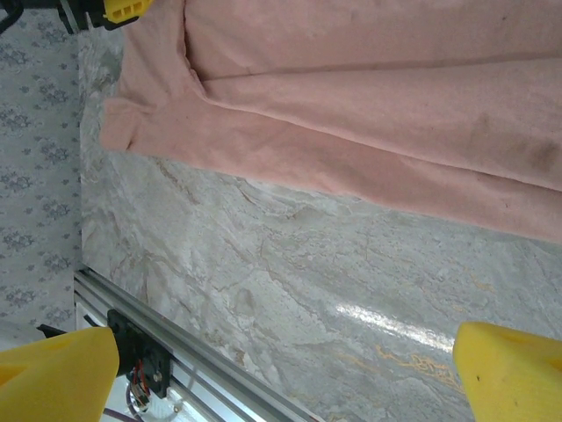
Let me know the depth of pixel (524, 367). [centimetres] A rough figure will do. Close to 7 cm.
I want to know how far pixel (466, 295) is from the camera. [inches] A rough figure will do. I'd estimate 8 in.
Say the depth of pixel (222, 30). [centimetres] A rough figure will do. About 35 cm from the camera.
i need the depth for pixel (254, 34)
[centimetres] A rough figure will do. That's 32 cm.
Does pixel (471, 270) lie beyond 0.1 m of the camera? yes
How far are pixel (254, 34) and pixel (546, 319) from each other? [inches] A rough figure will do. Around 12 in.
